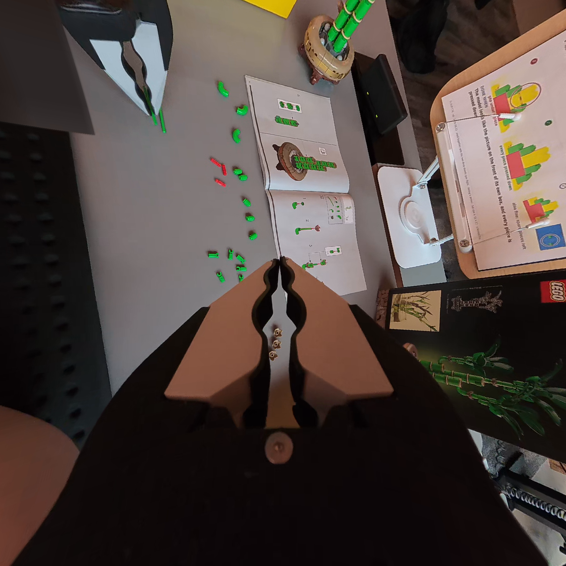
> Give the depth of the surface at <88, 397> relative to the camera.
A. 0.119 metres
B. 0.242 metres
B. 0.242 metres
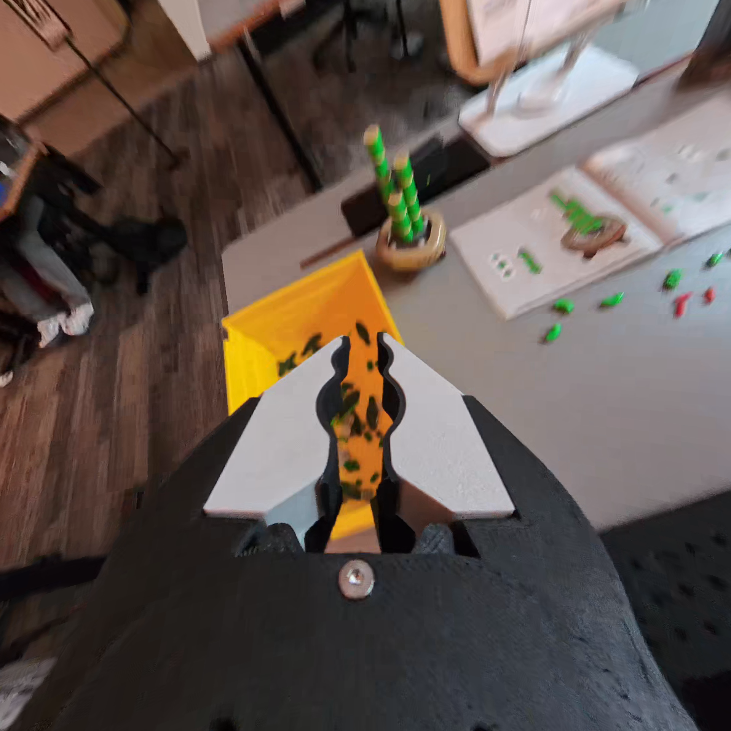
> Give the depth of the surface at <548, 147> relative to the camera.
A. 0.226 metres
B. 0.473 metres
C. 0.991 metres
B. 0.473 metres
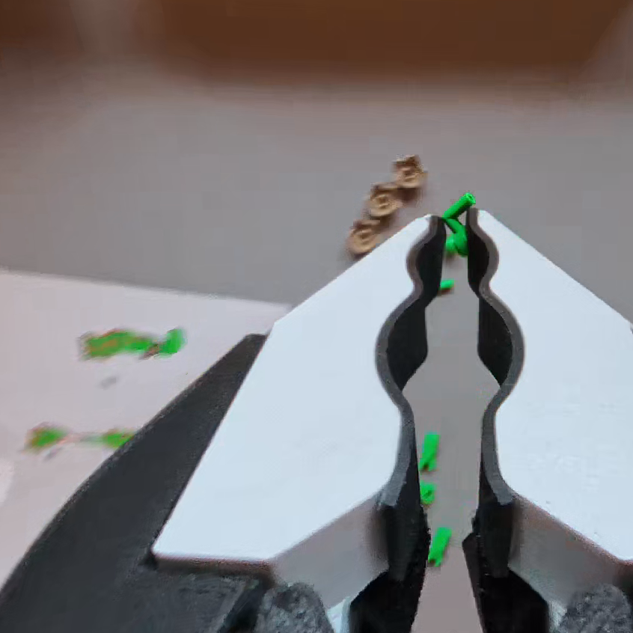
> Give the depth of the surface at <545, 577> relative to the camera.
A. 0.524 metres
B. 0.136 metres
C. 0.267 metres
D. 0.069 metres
D. 0.069 metres
